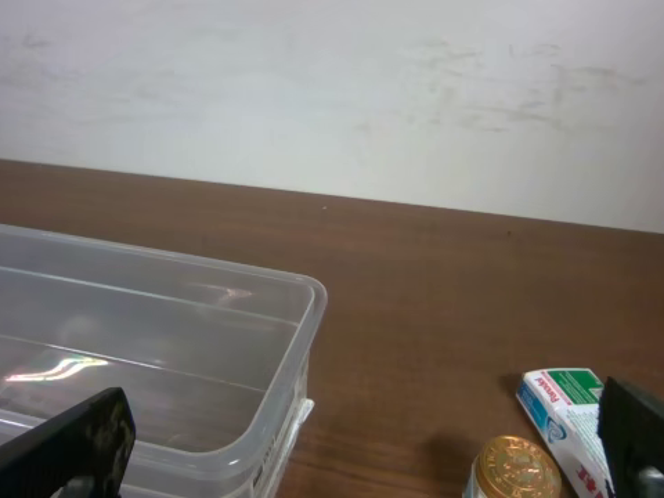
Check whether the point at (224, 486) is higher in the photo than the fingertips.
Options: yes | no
no
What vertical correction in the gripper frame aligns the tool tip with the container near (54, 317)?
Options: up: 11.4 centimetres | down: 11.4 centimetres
down: 11.4 centimetres
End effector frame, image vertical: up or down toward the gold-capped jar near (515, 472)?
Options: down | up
down
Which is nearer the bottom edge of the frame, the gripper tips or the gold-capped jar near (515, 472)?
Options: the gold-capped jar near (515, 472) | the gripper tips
the gold-capped jar near (515, 472)
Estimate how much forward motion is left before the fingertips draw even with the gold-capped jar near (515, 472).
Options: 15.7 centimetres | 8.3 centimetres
8.3 centimetres
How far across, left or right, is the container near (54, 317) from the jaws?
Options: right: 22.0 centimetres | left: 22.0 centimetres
left: 22.0 centimetres
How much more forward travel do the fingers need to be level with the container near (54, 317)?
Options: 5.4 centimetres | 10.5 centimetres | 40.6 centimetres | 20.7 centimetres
20.7 centimetres
